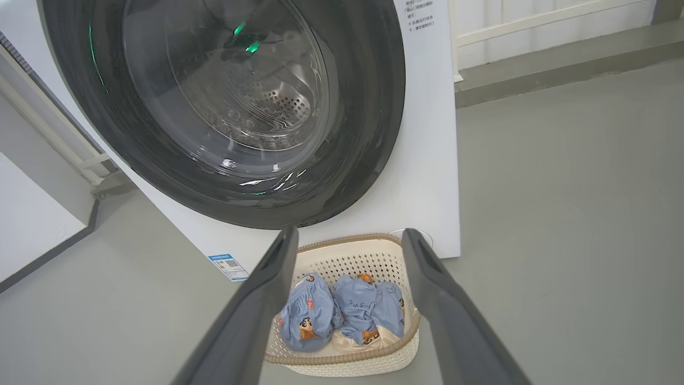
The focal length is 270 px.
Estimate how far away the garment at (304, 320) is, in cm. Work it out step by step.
Real span ≈ 11.1 cm
Edges: (284, 341), (331, 294)
Apparent span = √((331 - 284)² + (341 - 294)²) = 66 px
Distance = focal length × real span / apparent span = 270 × 11.1 / 66 = 45.4 cm
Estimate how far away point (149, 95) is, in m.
0.388
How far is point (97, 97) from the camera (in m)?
0.366
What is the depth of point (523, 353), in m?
0.394
